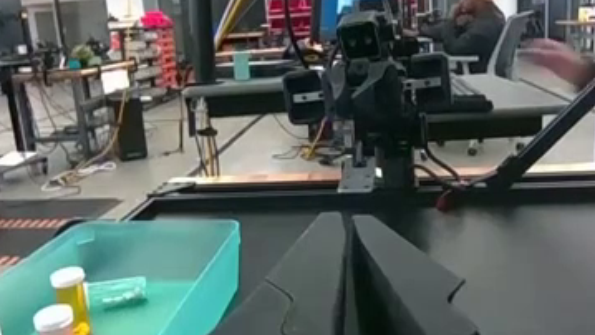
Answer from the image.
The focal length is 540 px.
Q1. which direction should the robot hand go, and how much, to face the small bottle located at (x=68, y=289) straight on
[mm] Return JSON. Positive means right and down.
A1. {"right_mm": -201, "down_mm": 208}

